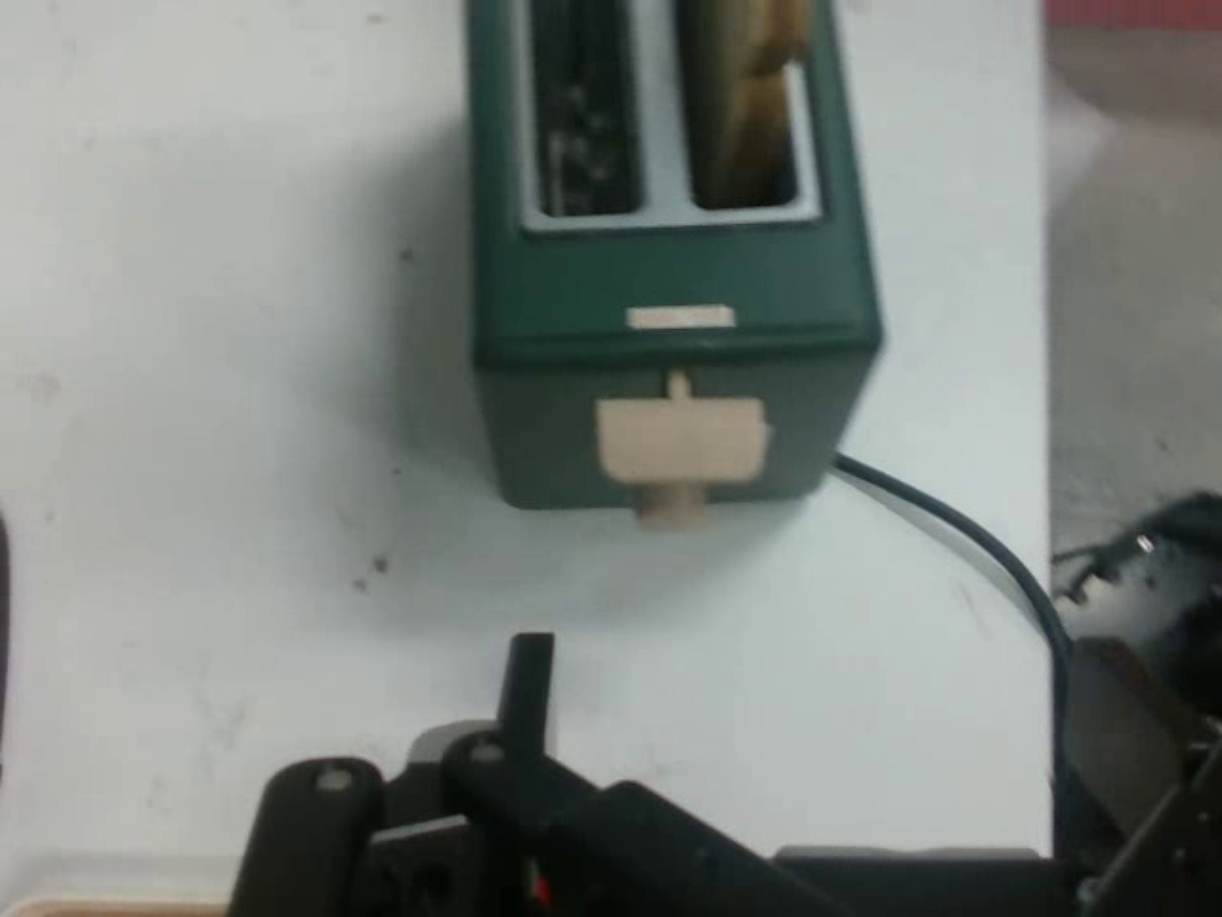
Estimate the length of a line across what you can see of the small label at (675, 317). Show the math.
Actual span: about 3.1 cm
Edge pixels: (629, 319), (734, 315)
Span in the image = sqrt((734 - 629)^2 + (319 - 315)^2) = 105 px
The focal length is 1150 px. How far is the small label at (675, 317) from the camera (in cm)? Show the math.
Distance from the camera = focal length * actual span / span in the image = 1150 * 3.1 / 105 = 34.0 cm
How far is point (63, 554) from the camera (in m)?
0.483
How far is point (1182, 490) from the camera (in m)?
1.017
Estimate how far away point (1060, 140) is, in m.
1.136
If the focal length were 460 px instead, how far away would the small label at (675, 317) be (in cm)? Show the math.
Distance from the camera = focal length * actual span / span in the image = 460 * 3.1 / 105 = 13.6 cm
